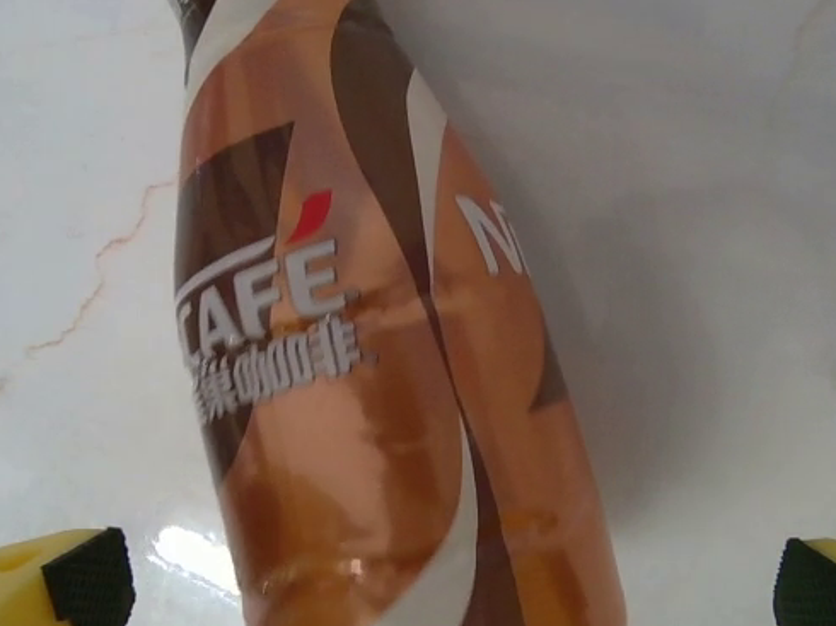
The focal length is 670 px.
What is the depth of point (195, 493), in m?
0.164
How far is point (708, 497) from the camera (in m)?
0.130
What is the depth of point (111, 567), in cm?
9.0
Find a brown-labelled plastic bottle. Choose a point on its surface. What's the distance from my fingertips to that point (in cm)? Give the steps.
Where the fingertips would meet: pixel (454, 563), depth ≈ 9.4 cm
Brown-labelled plastic bottle: pixel (381, 376), depth ≈ 8.7 cm
Ahead = object depth − fingertip depth = 8.7 − 9.4 = -0.7 cm
Right of the fingertips ≈ -1.0 cm
Down from the fingertips ≈ -2.7 cm
Distance = √(ahead² + right² + down²) = √((-0.7)² + (-1.0)² + (-2.7)²) = 3.0 cm
